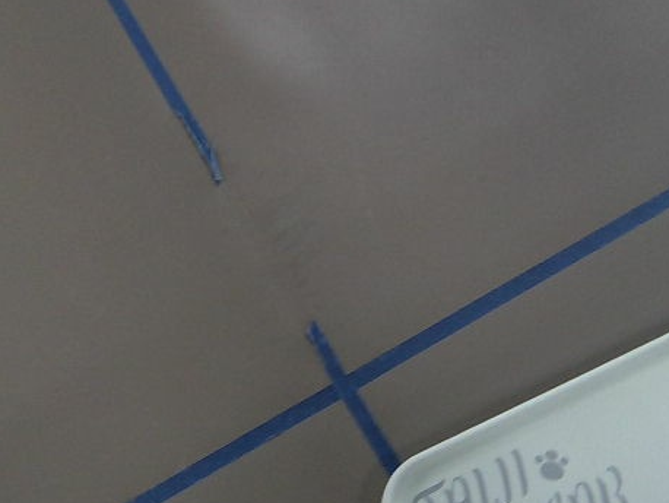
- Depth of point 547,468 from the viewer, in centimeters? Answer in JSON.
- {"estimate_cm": 35.2}
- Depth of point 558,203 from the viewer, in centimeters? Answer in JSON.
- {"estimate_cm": 40.1}
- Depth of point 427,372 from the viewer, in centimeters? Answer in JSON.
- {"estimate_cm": 37.5}
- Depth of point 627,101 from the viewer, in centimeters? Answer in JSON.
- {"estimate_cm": 41.8}
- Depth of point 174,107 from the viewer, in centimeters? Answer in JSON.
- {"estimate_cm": 43.9}
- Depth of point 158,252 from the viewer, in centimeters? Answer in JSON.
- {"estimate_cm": 40.9}
